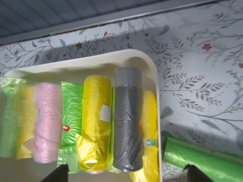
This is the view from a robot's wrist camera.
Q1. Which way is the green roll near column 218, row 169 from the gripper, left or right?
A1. right

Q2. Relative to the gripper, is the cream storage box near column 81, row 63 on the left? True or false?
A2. true

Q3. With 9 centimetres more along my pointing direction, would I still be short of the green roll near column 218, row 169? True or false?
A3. false

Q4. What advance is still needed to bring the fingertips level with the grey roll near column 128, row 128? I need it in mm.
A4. 78 millimetres

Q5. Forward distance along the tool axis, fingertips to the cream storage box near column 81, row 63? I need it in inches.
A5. 7.0 inches

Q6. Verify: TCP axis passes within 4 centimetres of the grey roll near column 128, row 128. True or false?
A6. true

